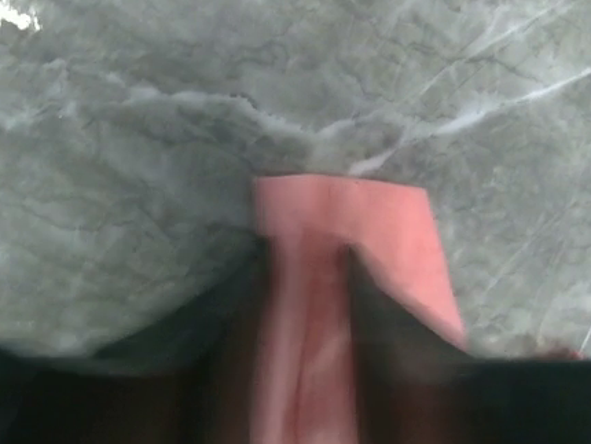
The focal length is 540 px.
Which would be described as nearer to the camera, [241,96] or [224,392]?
[224,392]

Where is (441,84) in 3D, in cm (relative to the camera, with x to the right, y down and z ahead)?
(4.6, -4.3, 16.4)

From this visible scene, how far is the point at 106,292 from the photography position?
143 millimetres

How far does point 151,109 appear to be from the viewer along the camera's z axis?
5.31 inches

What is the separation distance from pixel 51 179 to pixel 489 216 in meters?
0.137

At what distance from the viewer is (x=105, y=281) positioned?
0.467 feet

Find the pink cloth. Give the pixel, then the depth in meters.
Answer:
[358,222], 0.164 meters

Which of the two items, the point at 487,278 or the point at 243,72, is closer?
the point at 243,72

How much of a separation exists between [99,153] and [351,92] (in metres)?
0.070

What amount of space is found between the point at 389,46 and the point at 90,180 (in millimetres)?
90

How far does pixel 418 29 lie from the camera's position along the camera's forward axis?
0.156m

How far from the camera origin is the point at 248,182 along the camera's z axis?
0.489ft

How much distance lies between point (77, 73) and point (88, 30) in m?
0.010

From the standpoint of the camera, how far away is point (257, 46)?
140 mm

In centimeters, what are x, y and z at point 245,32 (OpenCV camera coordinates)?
(-1.3, -4.9, 13.8)

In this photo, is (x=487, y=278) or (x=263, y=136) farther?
(x=487, y=278)

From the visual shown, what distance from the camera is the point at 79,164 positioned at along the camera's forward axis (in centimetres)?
13.2

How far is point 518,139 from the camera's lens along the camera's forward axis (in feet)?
0.592
